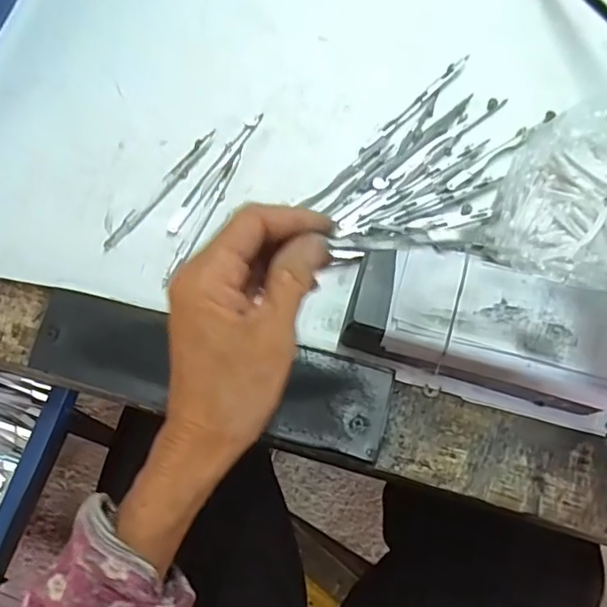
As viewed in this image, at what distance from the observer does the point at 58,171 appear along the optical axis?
38.0 centimetres

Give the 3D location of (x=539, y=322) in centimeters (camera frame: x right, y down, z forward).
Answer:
(12.7, 1.1, 32.1)

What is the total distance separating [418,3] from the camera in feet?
1.53

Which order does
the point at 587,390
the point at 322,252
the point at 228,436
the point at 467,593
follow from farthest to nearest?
the point at 467,593
the point at 587,390
the point at 322,252
the point at 228,436

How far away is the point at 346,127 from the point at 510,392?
21.0cm

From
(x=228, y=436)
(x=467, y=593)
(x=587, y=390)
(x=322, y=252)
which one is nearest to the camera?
(x=228, y=436)

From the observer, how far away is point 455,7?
0.47 metres

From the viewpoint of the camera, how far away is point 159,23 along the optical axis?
0.43 meters

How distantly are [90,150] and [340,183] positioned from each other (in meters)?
0.17

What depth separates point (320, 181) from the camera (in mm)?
397

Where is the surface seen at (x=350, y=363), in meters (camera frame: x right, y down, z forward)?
(0.028, 0.036, 0.342)

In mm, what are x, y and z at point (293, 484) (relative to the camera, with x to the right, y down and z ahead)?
(-17, 311, 964)

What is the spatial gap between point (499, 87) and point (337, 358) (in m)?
0.24

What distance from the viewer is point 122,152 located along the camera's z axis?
39.6 centimetres

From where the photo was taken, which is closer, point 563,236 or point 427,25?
point 563,236

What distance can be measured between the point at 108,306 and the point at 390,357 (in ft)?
0.59

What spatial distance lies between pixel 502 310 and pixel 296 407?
12.6 centimetres

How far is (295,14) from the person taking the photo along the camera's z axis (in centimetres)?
45.7

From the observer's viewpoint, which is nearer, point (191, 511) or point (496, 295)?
point (191, 511)

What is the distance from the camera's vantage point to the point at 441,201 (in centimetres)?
39.1

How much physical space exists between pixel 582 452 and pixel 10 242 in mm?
379

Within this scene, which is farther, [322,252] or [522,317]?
[522,317]

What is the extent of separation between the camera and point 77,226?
14.75 inches
